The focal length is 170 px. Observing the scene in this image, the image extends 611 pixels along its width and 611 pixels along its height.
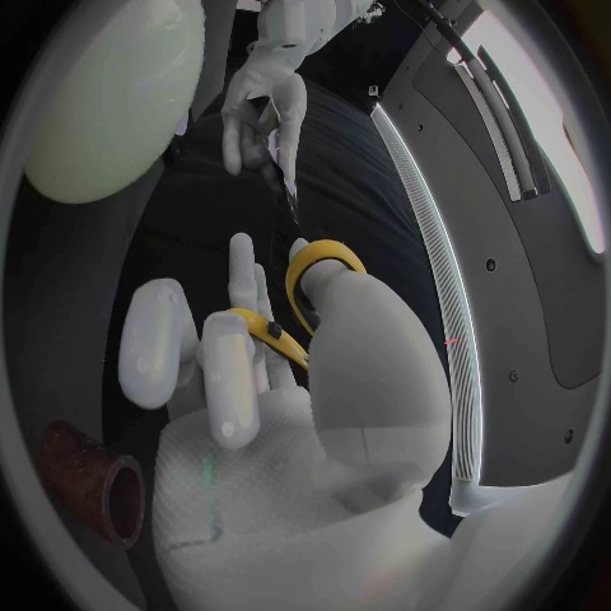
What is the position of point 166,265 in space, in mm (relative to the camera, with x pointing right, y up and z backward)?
(-439, 103, -454)

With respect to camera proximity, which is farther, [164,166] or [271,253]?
[271,253]

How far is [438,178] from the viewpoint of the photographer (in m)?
1.089

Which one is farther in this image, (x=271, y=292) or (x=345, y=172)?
(x=345, y=172)

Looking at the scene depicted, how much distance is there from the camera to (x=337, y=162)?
1.046 meters

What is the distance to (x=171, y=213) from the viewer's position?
496 mm

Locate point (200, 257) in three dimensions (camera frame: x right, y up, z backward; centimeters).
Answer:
(-33.6, 12.7, -51.2)

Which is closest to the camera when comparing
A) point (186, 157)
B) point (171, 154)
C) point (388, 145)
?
point (171, 154)

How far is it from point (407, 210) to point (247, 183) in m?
1.385

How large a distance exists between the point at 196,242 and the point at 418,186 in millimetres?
1831

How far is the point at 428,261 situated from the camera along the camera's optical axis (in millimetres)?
1201

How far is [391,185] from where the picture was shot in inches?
51.60

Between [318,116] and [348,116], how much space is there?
632mm

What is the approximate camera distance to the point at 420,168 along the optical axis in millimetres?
1243

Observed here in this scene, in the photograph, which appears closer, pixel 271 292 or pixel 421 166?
pixel 271 292

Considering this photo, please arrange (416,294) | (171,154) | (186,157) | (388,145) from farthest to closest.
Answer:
(388,145) > (416,294) > (186,157) > (171,154)

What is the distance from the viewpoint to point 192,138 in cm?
61.9

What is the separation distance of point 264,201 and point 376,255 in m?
0.652

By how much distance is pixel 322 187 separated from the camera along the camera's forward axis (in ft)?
2.918

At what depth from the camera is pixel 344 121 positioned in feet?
4.556

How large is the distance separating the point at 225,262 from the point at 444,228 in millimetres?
1577

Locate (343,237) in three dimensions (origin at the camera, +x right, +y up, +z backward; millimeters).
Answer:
(217, 276, -839)

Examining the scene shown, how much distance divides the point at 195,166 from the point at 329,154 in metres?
0.878
